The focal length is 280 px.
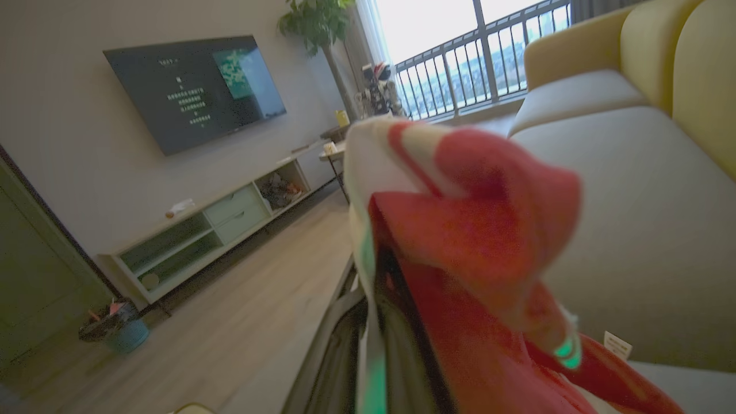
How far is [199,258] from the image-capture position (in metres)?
2.009

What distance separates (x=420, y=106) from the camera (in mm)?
3932

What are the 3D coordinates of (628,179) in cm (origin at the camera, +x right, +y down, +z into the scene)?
(58.8, -11.6, 62.6)

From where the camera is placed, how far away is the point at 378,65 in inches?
130.87

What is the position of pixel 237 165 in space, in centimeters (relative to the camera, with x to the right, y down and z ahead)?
(-115.9, -57.1, 251.0)

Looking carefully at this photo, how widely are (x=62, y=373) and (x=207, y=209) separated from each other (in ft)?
4.244

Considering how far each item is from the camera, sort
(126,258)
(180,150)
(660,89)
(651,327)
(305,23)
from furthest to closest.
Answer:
1. (305,23)
2. (180,150)
3. (126,258)
4. (660,89)
5. (651,327)

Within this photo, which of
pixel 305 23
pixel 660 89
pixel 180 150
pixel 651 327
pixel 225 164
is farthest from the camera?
pixel 305 23

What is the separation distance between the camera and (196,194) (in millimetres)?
2222

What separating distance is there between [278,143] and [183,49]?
103.8 cm

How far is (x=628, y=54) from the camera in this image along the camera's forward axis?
5.185 feet

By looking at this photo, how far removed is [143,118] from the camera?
1.909 metres

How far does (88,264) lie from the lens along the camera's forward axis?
1.710 meters

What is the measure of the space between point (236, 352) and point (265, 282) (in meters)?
0.527

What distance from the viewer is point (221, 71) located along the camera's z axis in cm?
234.1

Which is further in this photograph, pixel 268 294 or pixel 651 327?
pixel 268 294

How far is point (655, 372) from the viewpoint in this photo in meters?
0.284

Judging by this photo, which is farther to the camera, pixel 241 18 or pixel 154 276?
pixel 241 18

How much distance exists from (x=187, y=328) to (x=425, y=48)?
3.869m

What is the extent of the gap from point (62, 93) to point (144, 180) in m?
0.657

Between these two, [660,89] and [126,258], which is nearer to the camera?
[660,89]

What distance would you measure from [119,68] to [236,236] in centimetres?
132.9

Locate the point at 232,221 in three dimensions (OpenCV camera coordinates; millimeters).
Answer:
(-1010, -65, 2107)
